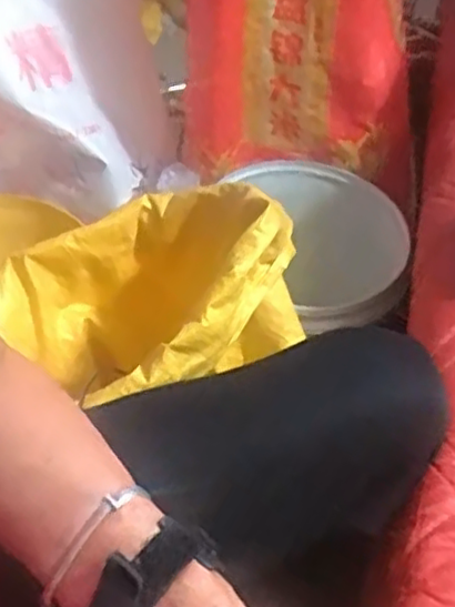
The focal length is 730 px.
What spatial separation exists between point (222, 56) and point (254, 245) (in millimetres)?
400

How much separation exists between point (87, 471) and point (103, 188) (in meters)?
0.740

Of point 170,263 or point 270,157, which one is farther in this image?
point 270,157

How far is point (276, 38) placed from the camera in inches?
36.47

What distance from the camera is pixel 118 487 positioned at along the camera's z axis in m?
0.387

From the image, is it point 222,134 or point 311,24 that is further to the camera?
point 222,134

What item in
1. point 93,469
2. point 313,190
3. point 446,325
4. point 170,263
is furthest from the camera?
point 313,190

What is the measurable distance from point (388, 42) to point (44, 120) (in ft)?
1.607

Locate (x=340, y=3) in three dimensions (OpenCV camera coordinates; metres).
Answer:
(0.138, -0.368, 0.868)

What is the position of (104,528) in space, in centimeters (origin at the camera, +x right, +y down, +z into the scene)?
(-5.8, 10.6, 36.4)

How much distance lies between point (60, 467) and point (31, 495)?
0.73 inches

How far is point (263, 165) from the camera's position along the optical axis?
1.004m

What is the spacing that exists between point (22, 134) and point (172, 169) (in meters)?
0.228

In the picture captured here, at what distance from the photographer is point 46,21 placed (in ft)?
3.352

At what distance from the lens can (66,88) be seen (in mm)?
1049

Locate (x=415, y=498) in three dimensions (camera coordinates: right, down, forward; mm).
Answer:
(122, 126, 480)

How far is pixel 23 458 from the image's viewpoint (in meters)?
0.383

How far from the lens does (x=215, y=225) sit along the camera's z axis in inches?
27.70

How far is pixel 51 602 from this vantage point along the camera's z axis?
377 mm

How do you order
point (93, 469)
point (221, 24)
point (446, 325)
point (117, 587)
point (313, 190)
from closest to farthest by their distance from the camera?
1. point (117, 587)
2. point (93, 469)
3. point (446, 325)
4. point (221, 24)
5. point (313, 190)

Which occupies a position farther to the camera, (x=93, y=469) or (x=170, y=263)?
(x=170, y=263)

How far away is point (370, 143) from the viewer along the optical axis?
0.989 metres

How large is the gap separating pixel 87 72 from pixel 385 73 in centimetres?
43.8
